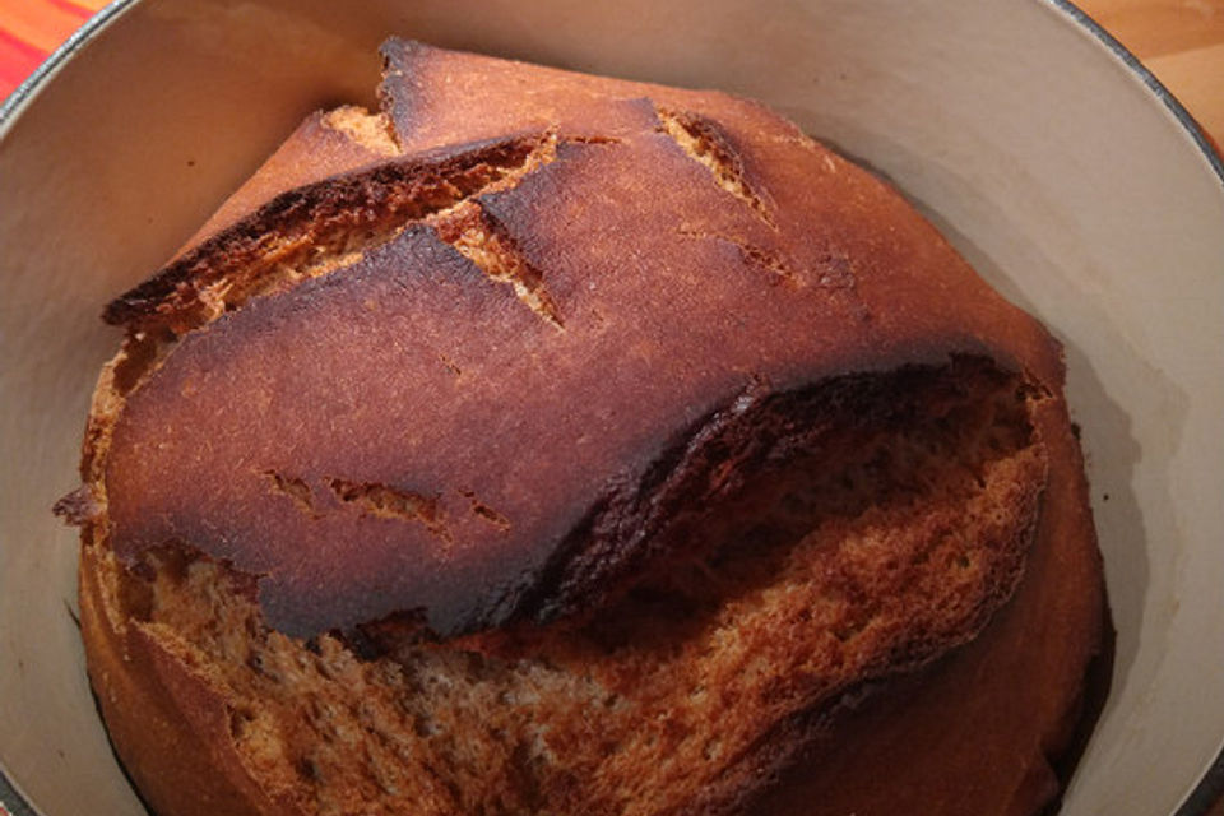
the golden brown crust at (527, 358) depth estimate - 33.6 centimeters.
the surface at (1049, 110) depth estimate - 42.6 centimeters.
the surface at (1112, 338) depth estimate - 42.8 centimeters.
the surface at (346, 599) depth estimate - 32.7 centimeters.
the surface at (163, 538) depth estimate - 34.5 centimeters.
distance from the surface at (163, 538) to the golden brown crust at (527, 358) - 8.6 centimeters.
